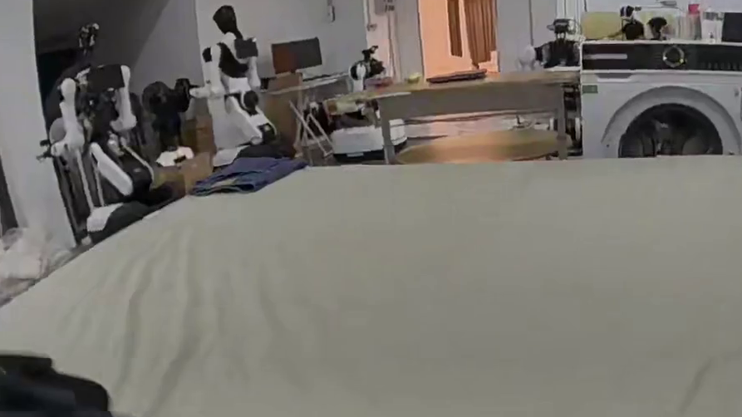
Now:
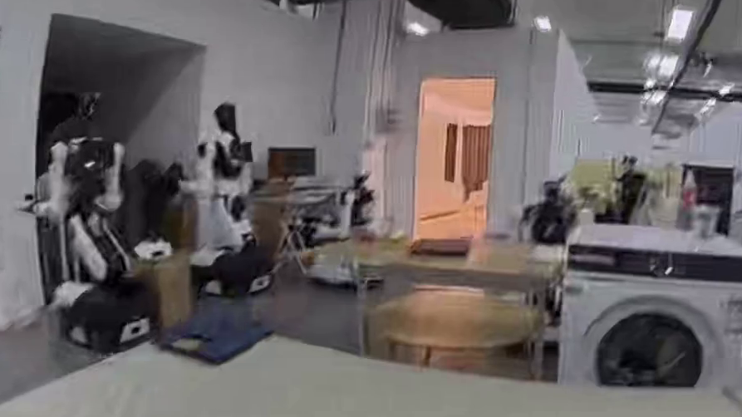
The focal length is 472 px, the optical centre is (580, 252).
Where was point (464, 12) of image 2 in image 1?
out of view
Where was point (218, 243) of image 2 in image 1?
[238, 140]
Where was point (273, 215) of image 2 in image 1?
[287, 107]
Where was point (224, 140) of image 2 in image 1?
[228, 40]
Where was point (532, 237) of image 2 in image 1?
[545, 67]
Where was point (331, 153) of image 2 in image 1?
[335, 40]
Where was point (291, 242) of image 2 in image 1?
[308, 129]
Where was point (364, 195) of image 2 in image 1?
[374, 67]
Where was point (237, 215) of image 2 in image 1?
[251, 109]
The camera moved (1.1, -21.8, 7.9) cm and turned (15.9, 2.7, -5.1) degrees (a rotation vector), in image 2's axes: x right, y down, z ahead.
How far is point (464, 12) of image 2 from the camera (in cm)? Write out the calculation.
Match in image 1: out of view, so can't triangulate
Depth: about 556.7 cm
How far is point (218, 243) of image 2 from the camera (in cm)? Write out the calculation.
Match in image 1: (238, 140)
Lens distortion: too large to triangulate
Depth: about 321.7 cm
